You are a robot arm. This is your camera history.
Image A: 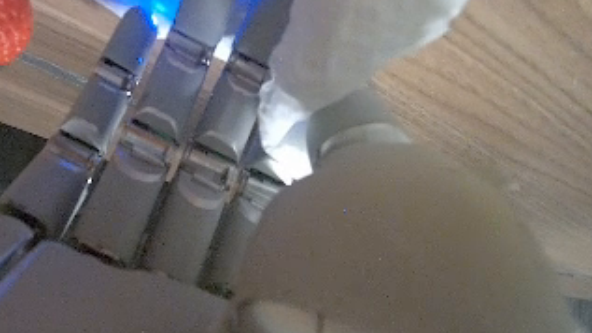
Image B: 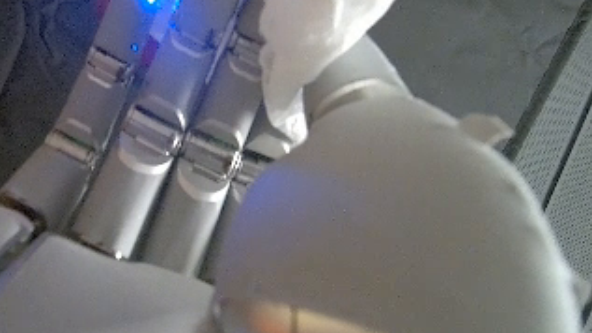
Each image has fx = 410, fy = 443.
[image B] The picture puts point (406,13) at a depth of sixty-nine centimetres.
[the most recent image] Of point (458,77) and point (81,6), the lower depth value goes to point (81,6).
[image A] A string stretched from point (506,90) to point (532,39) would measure two centimetres.
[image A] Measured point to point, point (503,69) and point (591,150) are six centimetres apart.
